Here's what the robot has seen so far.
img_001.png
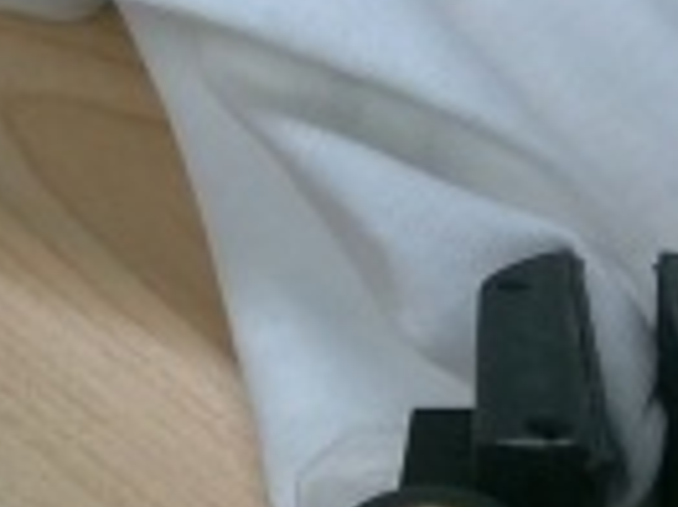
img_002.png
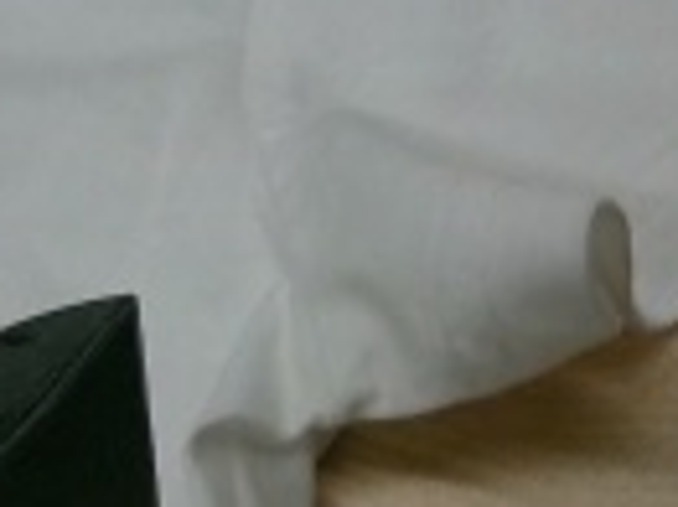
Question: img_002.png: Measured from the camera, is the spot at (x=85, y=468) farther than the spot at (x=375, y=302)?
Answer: Nope

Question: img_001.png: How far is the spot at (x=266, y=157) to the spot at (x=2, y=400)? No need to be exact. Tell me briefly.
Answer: 4 centimeters

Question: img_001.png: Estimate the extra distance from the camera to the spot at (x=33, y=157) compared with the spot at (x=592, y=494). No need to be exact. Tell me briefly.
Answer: It's 9 centimeters deeper.

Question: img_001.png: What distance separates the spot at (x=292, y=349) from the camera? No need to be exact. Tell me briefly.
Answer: Maybe 12 centimeters.

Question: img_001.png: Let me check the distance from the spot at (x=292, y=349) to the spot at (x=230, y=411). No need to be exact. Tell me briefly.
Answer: Roughly 2 centimeters in a straight line.

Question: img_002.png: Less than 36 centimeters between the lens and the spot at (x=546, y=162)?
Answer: Yep

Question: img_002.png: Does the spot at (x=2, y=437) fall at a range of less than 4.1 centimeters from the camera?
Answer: Nope

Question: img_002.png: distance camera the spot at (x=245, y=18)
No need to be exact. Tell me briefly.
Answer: Approximately 19 centimeters.

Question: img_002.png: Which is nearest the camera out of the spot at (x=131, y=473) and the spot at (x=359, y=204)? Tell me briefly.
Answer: the spot at (x=131, y=473)

